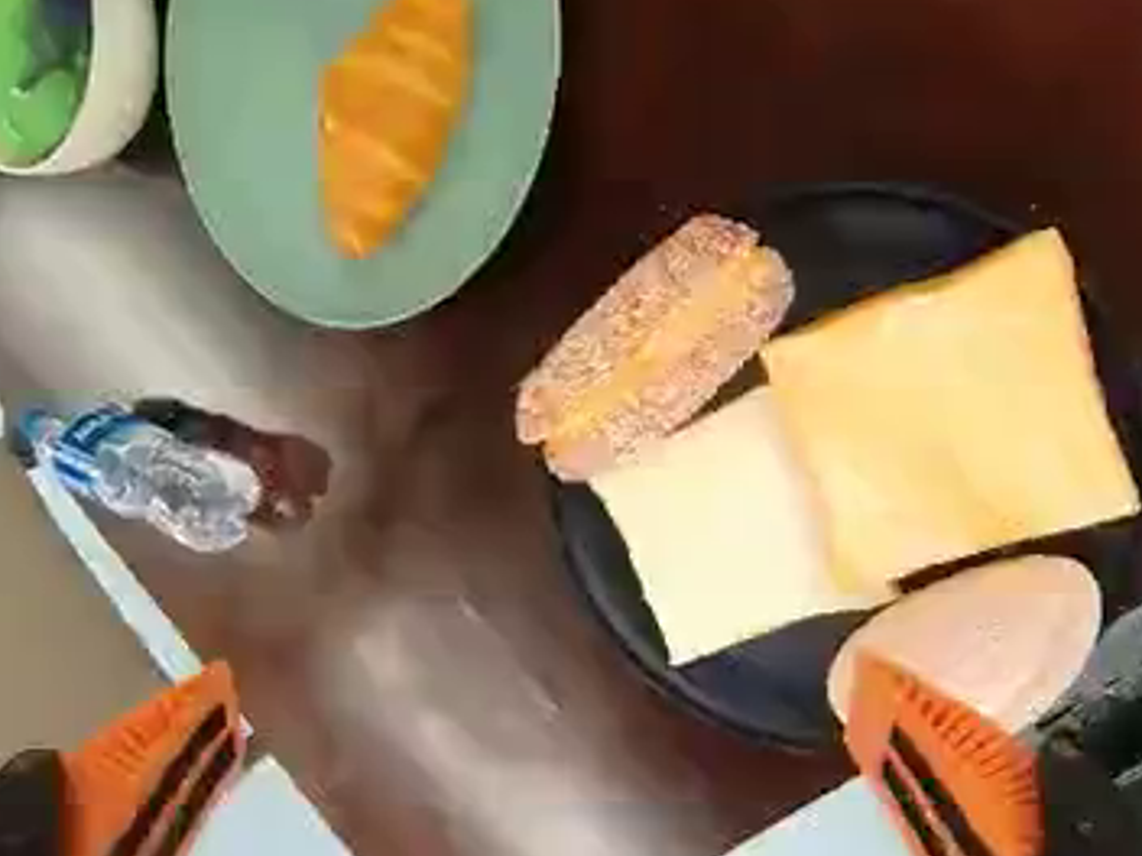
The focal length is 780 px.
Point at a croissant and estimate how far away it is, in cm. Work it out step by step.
Pixel: (394, 89)
Edge pixels: (326, 78), (452, 129)
Size in pixels = √((452 − 326)² + (129 − 78)²) = 136 px
Physical size ≈ 6.4 cm
Depth = focal length × physical size / size in pixels = 780 × 6.4 / 136 = 36.7 cm
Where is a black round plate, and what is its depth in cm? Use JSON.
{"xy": [854, 241], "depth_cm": 32.8}
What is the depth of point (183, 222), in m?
0.49
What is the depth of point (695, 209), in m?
0.36
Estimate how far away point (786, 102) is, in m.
0.34
